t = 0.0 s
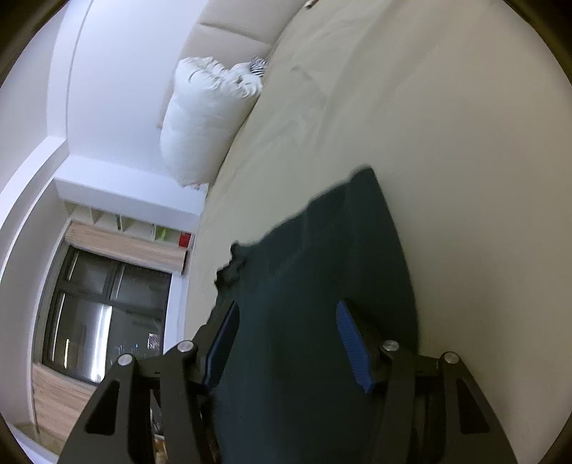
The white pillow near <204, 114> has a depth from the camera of eighty centimetres.
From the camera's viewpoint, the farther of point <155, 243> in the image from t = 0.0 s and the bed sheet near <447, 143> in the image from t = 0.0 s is point <155, 243> in the image from t = 0.0 s.
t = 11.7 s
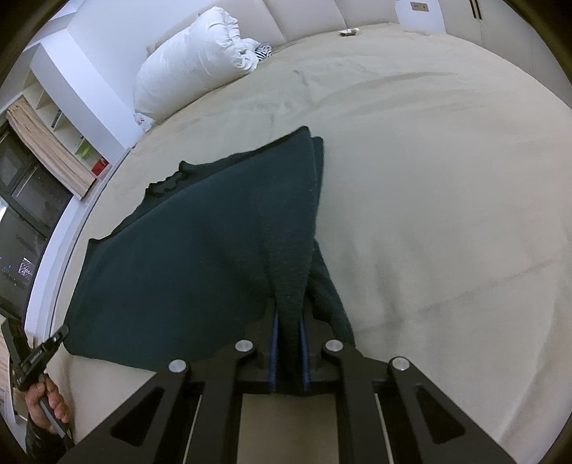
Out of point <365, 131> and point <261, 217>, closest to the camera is point <261, 217>.
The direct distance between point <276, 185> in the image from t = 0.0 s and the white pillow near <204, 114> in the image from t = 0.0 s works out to eighty centimetres.
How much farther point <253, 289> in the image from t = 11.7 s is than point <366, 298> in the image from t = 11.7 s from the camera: two centimetres.
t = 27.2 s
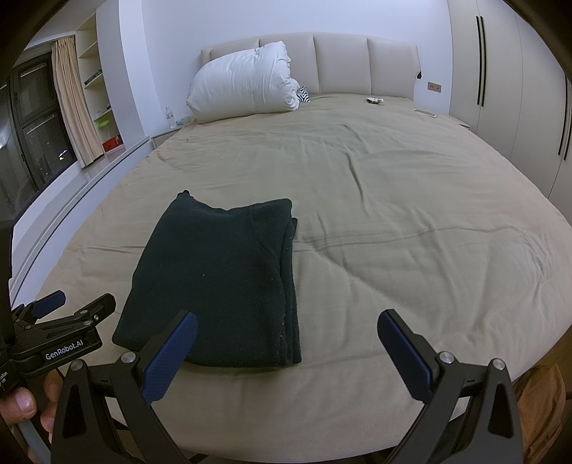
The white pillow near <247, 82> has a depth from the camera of ninety-five centimetres.
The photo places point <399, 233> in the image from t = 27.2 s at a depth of thirty-two centimetres.
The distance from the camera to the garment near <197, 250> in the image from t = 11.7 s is nineteen centimetres.
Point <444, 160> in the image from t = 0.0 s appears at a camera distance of eight centimetres.
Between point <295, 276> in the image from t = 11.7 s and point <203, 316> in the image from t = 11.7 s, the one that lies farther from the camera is point <203, 316> in the image from t = 11.7 s.
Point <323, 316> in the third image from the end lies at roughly fourteen centimetres from the camera.
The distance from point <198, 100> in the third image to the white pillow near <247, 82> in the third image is thirty centimetres.
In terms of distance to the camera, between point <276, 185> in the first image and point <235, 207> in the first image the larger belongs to point <235, 207> in the first image.
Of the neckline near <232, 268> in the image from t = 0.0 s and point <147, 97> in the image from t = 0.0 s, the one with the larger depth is point <147, 97> in the image from t = 0.0 s.
